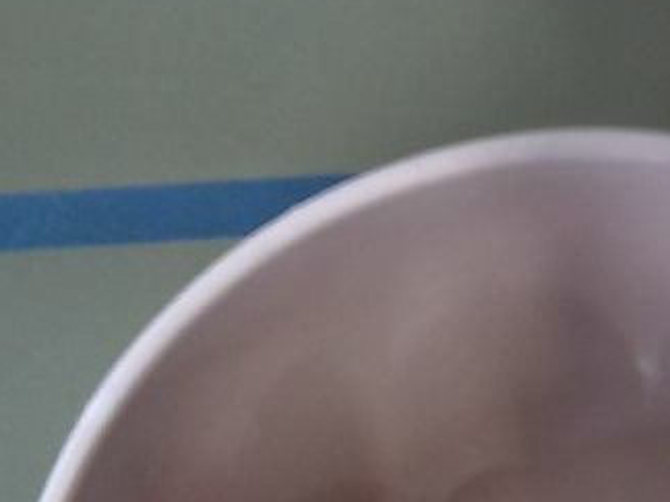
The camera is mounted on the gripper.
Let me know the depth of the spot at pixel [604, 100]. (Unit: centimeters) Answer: 16.9cm
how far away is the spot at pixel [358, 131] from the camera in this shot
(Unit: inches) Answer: 6.8in
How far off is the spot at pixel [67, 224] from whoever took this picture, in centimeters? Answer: 17.7cm
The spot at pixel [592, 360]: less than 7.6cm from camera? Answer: nope
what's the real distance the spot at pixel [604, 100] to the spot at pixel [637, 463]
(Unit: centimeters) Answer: 6.5cm
